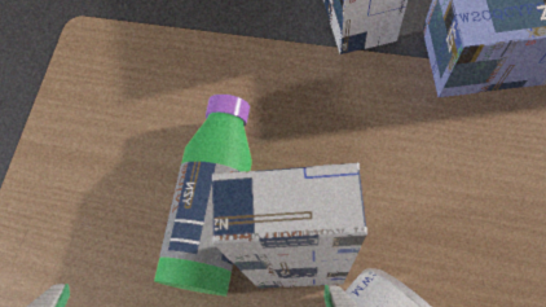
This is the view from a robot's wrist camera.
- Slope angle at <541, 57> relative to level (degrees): 90°
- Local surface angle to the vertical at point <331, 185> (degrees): 90°
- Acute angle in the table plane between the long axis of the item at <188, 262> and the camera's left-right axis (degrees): 81°
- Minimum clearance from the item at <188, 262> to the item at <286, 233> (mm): 11 millimetres
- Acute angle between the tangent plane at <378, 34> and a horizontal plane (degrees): 90°
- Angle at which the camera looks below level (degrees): 69°
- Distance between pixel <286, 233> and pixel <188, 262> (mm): 136 millimetres
